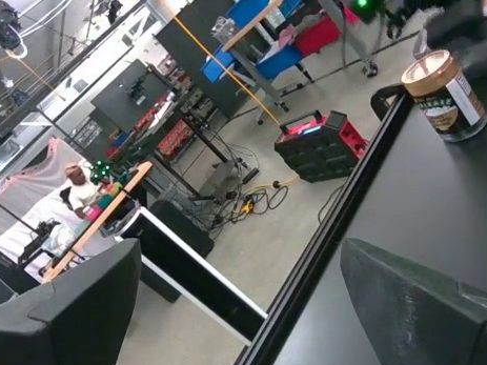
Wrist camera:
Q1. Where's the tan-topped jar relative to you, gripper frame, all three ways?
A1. 260 mm right / 44 mm up / 339 mm forward.

